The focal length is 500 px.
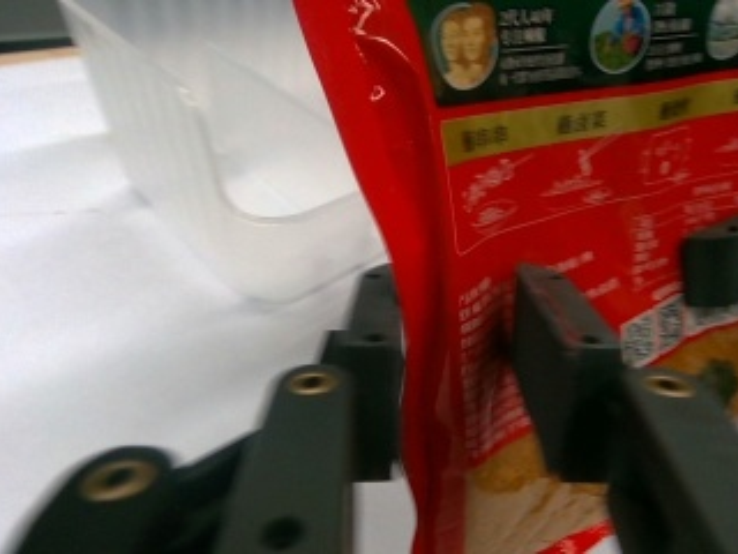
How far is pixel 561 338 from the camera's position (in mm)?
73

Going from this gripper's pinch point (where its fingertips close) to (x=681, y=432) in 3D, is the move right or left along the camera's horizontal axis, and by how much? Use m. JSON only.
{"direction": "right", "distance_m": 0.018}

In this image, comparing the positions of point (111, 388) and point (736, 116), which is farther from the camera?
point (111, 388)

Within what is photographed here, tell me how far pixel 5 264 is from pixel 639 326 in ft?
0.78

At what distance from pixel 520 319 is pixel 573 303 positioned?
0.037ft

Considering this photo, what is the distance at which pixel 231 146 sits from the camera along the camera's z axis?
29.1 centimetres

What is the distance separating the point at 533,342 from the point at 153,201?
212mm

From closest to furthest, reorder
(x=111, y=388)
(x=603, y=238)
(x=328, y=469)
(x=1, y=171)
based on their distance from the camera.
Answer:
(x=328, y=469) → (x=603, y=238) → (x=111, y=388) → (x=1, y=171)

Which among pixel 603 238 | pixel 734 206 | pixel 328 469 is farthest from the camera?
pixel 734 206

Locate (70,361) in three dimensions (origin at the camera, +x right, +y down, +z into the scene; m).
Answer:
(-0.106, 0.030, 0.188)

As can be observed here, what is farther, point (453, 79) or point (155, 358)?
point (155, 358)

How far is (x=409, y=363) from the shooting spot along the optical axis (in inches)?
3.48

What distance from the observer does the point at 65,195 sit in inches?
10.12

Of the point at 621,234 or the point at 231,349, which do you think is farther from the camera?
the point at 231,349

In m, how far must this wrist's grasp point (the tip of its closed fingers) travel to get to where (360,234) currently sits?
0.11

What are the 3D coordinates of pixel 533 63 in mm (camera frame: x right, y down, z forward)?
(33, -43, 98)

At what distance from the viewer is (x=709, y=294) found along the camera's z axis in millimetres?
126

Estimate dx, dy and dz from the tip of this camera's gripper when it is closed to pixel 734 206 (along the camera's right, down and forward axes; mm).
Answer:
(78, -26, 12)

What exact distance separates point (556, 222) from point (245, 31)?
241 mm

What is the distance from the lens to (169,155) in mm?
192

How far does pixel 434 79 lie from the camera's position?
0.08 m

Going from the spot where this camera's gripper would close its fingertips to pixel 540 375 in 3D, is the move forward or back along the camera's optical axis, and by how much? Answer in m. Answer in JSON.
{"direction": "back", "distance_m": 0.031}

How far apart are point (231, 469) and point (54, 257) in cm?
19.8

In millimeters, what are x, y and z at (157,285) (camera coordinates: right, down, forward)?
(-88, 3, 219)

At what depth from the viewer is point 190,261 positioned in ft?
0.76

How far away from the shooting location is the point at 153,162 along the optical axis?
212 mm

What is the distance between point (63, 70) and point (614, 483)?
16.25 inches
